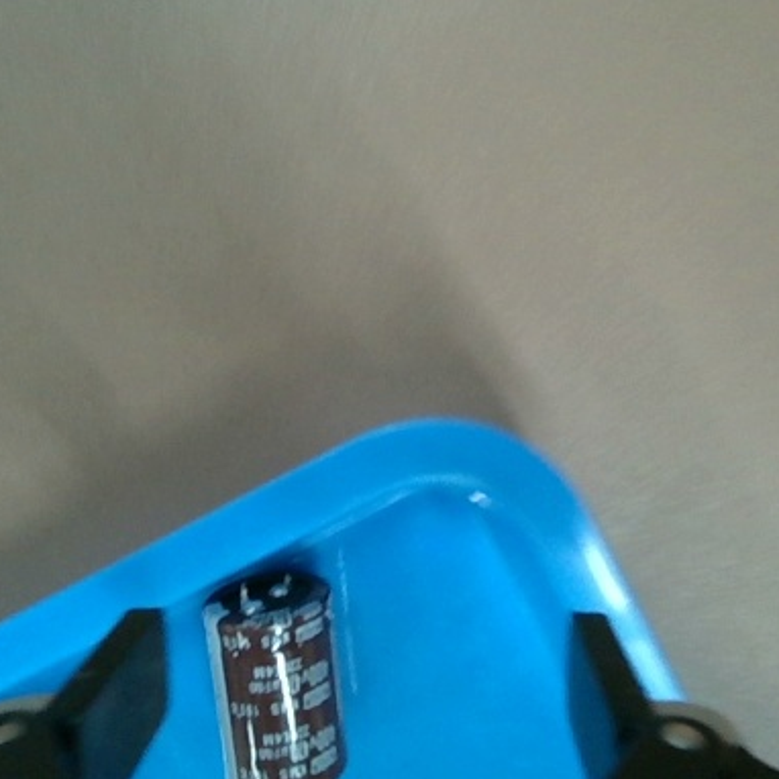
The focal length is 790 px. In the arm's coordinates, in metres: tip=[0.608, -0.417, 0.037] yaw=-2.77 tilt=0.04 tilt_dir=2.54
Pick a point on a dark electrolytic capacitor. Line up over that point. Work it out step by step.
Dark electrolytic capacitor: pixel (272, 620)
Spot straight below the gripper: (372, 592)
Offset right in the picture ≈ -0.022 m
Offset up in the picture ≈ 0.004 m
Picture right, in the arm's axes = (cos(yaw), sin(yaw)) = (cos(-2.77), sin(-2.77)) = (-0.932, -0.363)
Picture up, in the arm's axes = (-sin(yaw), cos(yaw)) = (0.363, -0.932)
Move = offset right * picture right + offset up * picture up = -0.022 * (-0.932, -0.363) + 0.004 * (0.363, -0.932) = (0.022, 0.004) m
New position = tip + move = (0.608, -0.417) + (0.022, 0.004) = (0.630, -0.413) m
Length of the move = sqrt(0.022^2 + 0.004^2) = 0.022 m
Lined up to begin with (within 0.02 m)? 0.022 >= 0.02, so no
